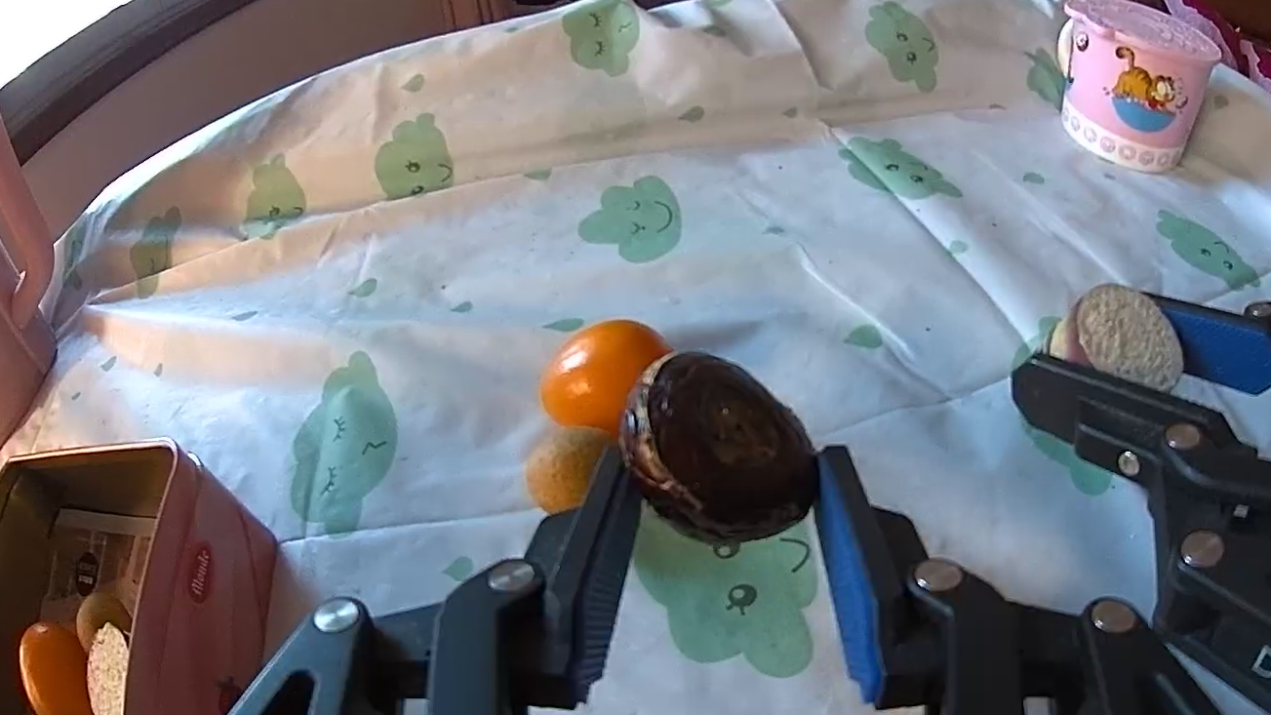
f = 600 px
- Would you mind estimating how wide the dark brown fruit at (723, 461) is in mm? Roughly is fine. Just the number.
= 40
- What is the direct line distance between the small tan round fruit at (560, 465) and the pink tin box at (1134, 69) in mm? Roughly is fine. Just the number.
= 330
- How far is the small tan round fruit at (560, 465) from me, looking through this camera in mm? Roughly is fine. Just the number.
= 138
